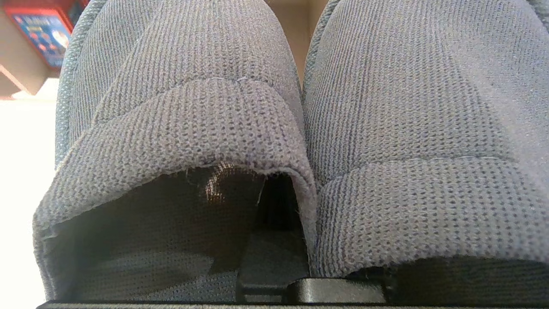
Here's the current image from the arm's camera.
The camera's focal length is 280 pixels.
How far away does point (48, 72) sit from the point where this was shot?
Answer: 78.2 centimetres
